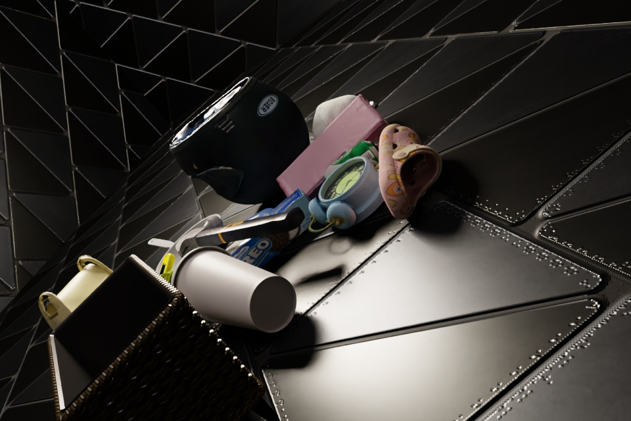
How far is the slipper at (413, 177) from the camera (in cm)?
88.4
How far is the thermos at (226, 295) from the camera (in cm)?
94.3
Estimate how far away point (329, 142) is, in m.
1.123
